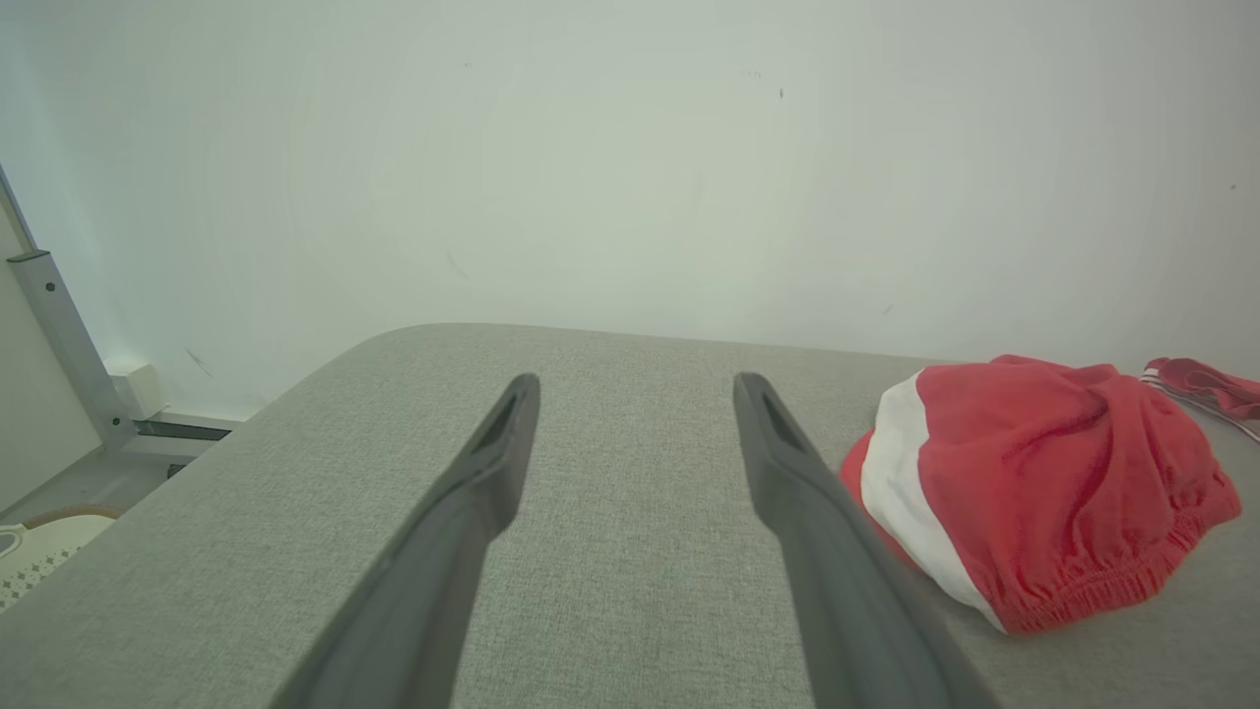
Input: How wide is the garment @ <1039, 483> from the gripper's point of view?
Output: I'd say 16 centimetres.
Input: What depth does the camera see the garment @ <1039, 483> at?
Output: Depth: 21 centimetres.
